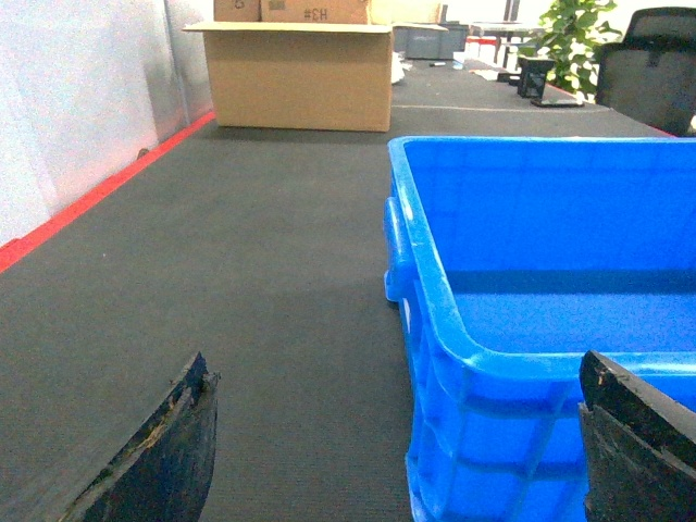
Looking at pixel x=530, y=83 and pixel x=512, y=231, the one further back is pixel x=530, y=83.
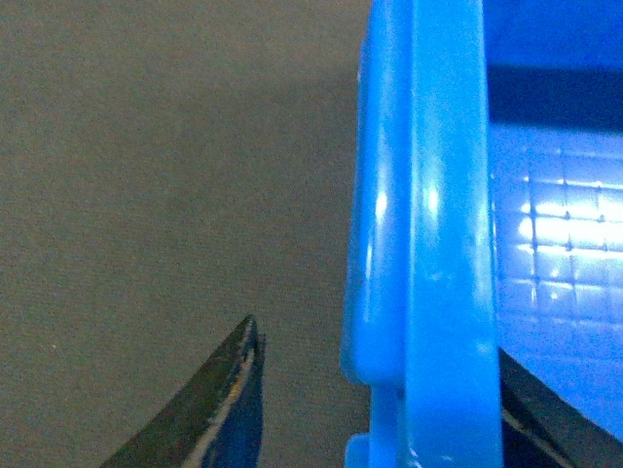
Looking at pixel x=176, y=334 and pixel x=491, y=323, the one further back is pixel x=176, y=334.
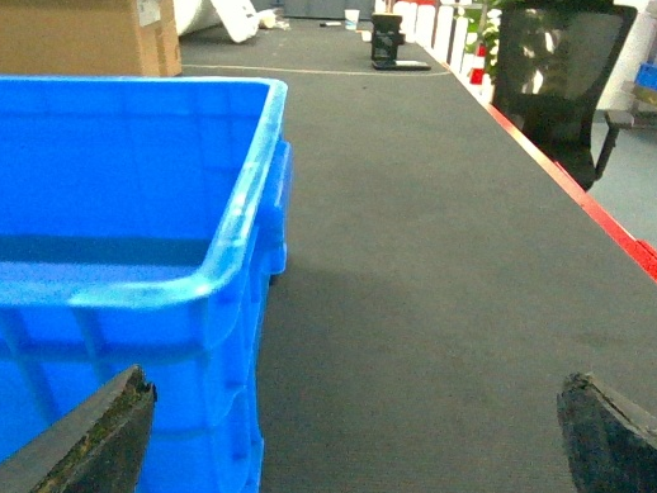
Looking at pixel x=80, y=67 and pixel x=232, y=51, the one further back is pixel x=232, y=51.
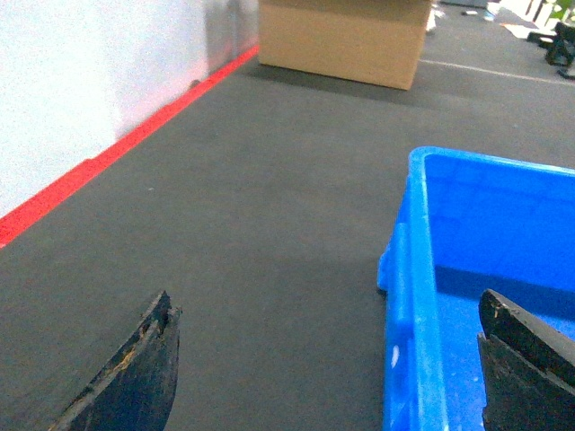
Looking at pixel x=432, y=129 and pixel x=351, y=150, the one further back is pixel x=432, y=129.
